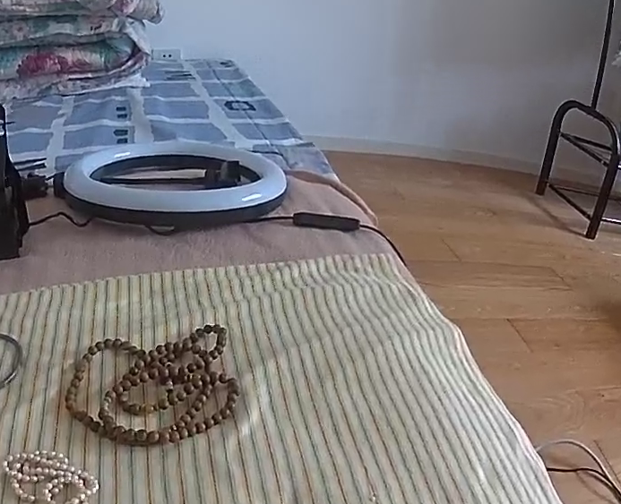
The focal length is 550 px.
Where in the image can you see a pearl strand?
[49,482]

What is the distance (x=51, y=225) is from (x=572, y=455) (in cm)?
82.8

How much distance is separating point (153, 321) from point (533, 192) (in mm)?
1799

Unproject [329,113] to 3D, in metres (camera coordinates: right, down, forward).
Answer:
(0.079, -0.469, 1.832)

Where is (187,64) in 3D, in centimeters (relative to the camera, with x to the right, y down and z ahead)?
(-31.7, -54.6, 149.5)

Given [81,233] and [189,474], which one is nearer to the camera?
[189,474]

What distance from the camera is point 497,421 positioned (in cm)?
36.9

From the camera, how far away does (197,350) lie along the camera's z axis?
0.366 meters

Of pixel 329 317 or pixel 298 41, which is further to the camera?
pixel 298 41

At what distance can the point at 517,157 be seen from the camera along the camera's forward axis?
2071 mm

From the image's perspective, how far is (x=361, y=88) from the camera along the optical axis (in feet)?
5.943

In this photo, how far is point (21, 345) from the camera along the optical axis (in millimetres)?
352

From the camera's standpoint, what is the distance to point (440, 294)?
1159 millimetres

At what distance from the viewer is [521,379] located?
0.945 metres

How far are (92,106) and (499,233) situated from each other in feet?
3.594

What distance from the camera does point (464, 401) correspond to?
37.7cm

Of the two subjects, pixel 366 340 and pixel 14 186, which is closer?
pixel 366 340

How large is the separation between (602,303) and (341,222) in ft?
3.306
